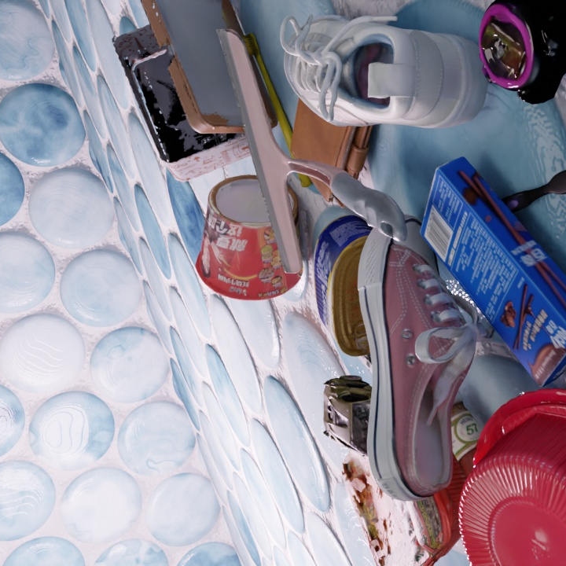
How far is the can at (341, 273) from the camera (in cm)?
72.7
